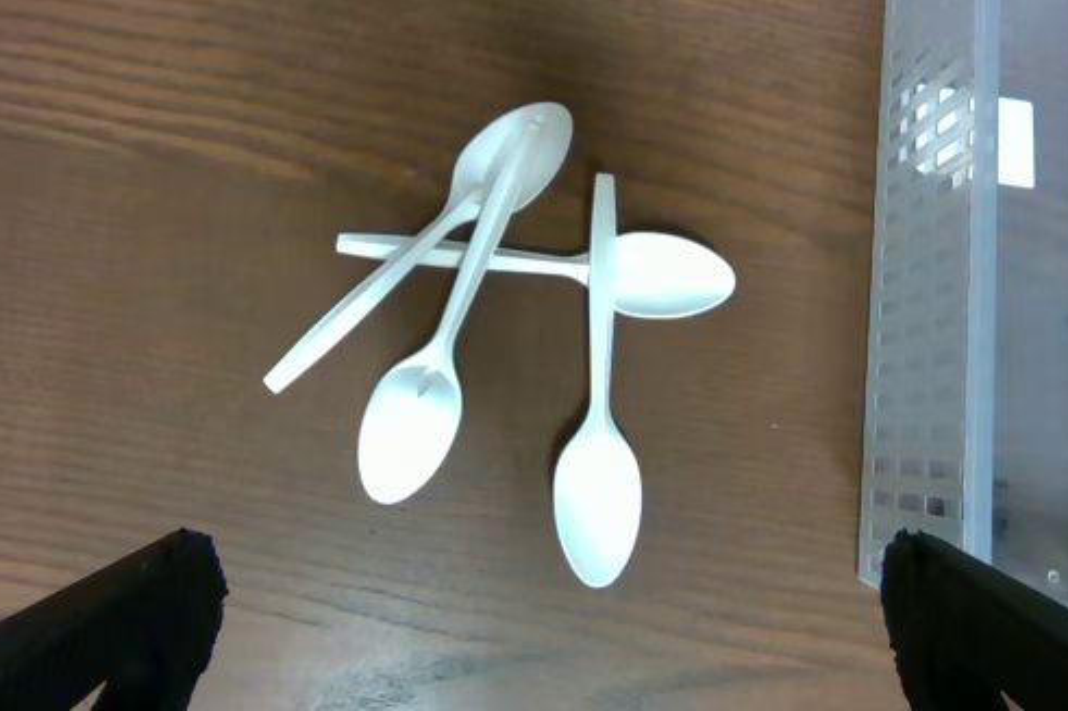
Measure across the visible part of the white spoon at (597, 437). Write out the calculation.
Real span ≈ 16.8 cm
Opposite edges: (597, 179), (597, 585)
Span in the image = 585 − 179 = 406 px
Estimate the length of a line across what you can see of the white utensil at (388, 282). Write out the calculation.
Real span ≈ 16.7 cm
Opposite edges: (280, 391), (562, 109)
Span in the image = √((562 − 280)² + (391 − 109)²) = 399 px
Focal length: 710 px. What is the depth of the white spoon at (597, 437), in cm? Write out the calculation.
Distance from the camera = focal length × real span / span in the image = 710 × 16.8 / 406 = 29.4 cm
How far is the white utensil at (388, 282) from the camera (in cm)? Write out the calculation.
Distance from the camera = focal length × real span / span in the image = 710 × 16.7 / 399 = 29.7 cm
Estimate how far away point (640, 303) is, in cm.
30.1
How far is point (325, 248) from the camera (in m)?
0.30
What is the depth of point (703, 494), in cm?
30.0
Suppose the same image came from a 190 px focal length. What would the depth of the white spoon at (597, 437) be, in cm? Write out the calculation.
Distance from the camera = focal length × real span / span in the image = 190 × 16.8 / 406 = 7.9 cm
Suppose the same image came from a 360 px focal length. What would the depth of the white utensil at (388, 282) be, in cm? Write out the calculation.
Distance from the camera = focal length × real span / span in the image = 360 × 16.7 / 399 = 15.1 cm
